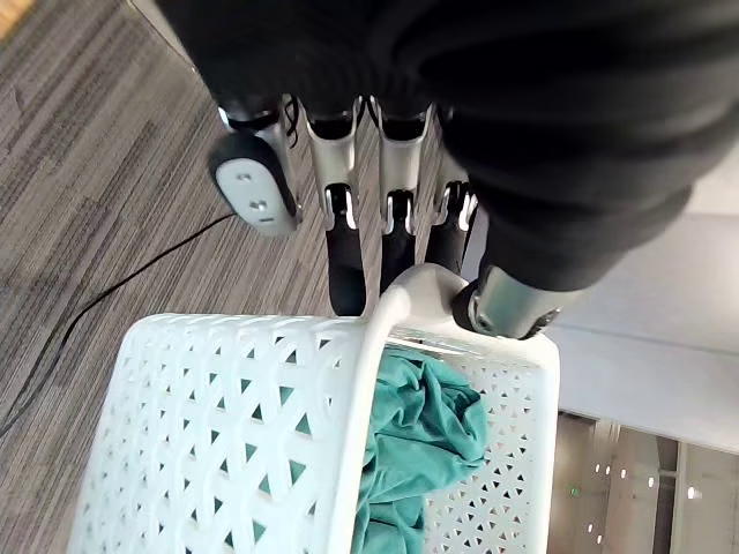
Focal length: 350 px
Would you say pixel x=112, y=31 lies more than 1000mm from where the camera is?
no
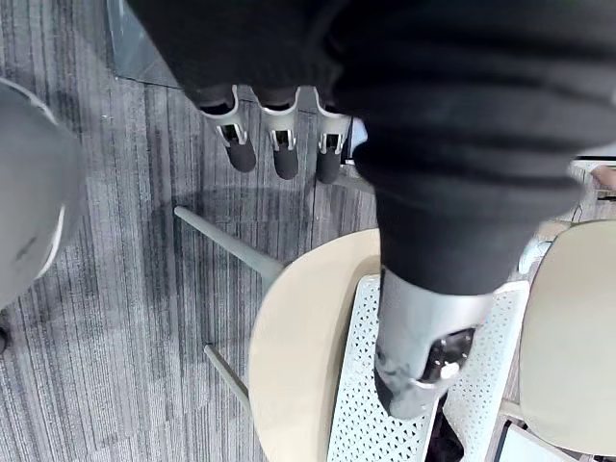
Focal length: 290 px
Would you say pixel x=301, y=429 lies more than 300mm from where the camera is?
yes
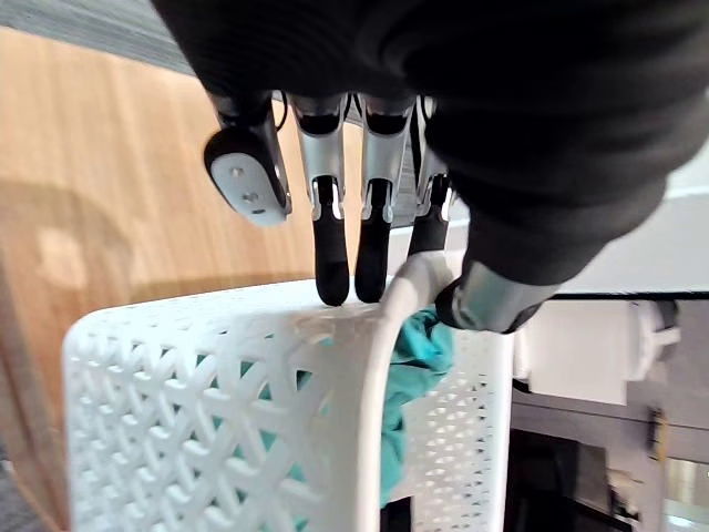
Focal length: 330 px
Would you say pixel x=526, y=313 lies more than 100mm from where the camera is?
no
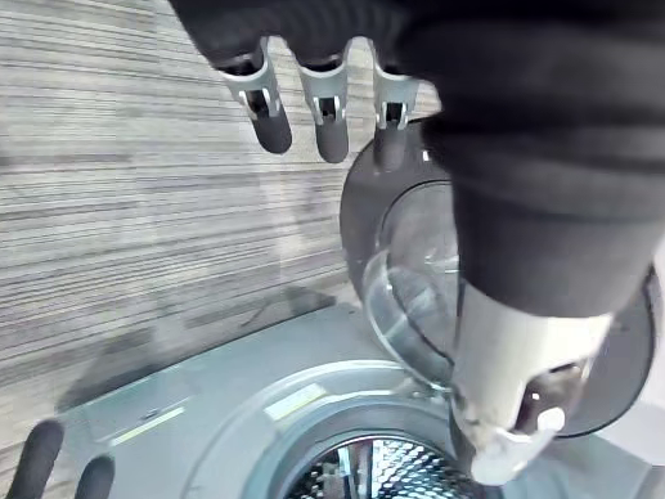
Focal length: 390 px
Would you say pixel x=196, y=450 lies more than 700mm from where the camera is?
no
